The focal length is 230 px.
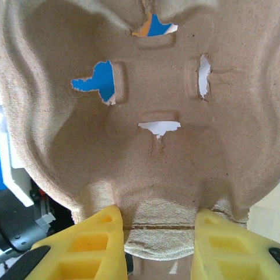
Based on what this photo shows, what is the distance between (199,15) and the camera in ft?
0.299

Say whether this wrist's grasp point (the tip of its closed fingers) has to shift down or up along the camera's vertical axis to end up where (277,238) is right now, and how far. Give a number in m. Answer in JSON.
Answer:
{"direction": "down", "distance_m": 0.139}

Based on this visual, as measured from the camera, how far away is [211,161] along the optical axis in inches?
3.80

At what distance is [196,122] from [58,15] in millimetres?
72

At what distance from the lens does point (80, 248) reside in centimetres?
7.1

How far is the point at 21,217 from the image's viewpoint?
190 mm

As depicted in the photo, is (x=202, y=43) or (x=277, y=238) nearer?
(x=202, y=43)

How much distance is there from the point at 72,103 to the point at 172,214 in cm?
6.1

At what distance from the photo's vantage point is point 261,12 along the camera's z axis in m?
0.071

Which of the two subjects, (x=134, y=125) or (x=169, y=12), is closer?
(x=169, y=12)

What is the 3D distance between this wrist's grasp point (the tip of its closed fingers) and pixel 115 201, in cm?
2.0

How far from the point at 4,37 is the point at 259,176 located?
0.327 feet

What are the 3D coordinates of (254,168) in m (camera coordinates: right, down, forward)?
(0.044, 0.011, 0.084)

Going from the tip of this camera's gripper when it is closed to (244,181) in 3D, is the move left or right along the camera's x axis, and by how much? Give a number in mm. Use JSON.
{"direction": "right", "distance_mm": 33}

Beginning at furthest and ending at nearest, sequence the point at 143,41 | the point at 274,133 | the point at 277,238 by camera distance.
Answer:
the point at 277,238 > the point at 143,41 > the point at 274,133

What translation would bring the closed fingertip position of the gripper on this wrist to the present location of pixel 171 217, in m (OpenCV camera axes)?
(0.004, -0.003, -0.005)

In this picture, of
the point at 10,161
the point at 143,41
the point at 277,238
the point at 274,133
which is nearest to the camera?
the point at 274,133

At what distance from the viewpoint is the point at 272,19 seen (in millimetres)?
69

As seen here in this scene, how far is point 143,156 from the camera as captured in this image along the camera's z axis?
10.3 centimetres

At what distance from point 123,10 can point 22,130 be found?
61 millimetres

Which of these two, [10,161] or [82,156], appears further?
[10,161]

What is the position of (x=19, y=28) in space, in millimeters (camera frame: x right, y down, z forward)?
(-39, -37, 77)

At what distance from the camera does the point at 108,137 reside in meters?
0.114

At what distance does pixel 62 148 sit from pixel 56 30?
0.150 feet

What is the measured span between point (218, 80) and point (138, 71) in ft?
0.123

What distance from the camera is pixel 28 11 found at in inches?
3.07

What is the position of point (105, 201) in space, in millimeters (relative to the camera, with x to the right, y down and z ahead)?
(-15, 27, 101)
